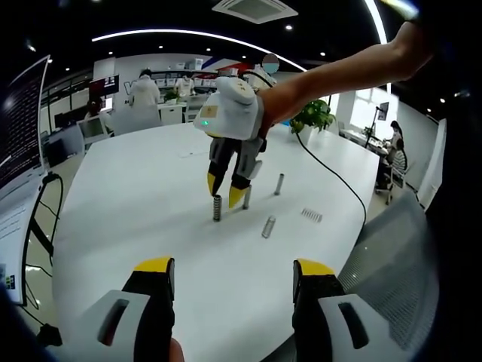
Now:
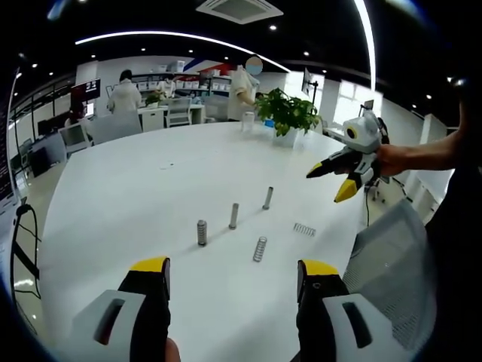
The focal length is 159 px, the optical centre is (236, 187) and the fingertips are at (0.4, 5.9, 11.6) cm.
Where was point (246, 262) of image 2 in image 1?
[256, 240]
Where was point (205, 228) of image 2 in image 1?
[221, 204]
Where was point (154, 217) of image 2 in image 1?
[170, 199]
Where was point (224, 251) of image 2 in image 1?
[236, 227]
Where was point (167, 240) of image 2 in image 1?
[180, 220]
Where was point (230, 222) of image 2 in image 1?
[244, 203]
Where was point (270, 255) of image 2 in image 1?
[278, 233]
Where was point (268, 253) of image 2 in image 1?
[276, 231]
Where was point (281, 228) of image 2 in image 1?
[290, 211]
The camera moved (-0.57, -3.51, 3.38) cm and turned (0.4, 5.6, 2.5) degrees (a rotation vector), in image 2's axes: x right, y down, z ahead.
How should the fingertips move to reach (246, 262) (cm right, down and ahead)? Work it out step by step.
In image 1: (256, 240)
Lens distortion: too large to triangulate
Depth ≈ 25.2 cm
Right of the camera ≈ 1.7 cm
Down from the camera ≈ 12.9 cm
From the fingertips = (right, down, depth) - fingertips = (1.7, 12.9, 25.2) - (0.4, 5.9, 11.6) = (1.3, 7.0, 13.6) cm
Between the fingers? no
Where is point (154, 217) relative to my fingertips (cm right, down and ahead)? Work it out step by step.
In image 1: (170, 199)
Lens distortion: too large to triangulate
Depth ≈ 31.1 cm
Right of the camera ≈ -17.9 cm
Down from the camera ≈ 6.5 cm
From the fingertips = (right, down, depth) - fingertips = (-17.9, 6.5, 31.1) - (0.4, 5.9, 11.6) = (-18.3, 0.6, 19.5) cm
Between the fingers? no
